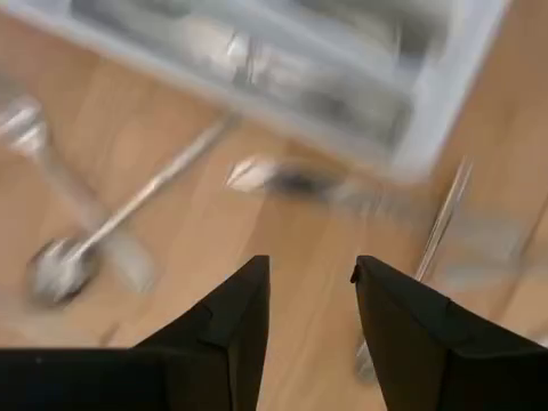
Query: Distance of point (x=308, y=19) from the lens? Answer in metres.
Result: Roughly 0.239 metres
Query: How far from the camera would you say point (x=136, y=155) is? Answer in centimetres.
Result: Roughly 26.0 centimetres
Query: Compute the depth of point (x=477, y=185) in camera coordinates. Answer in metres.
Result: Roughly 0.259 metres
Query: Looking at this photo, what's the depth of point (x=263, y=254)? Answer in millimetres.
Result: Roughly 265 millimetres
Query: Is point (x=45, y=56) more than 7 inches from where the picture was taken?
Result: Yes
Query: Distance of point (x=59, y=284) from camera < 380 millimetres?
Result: Yes
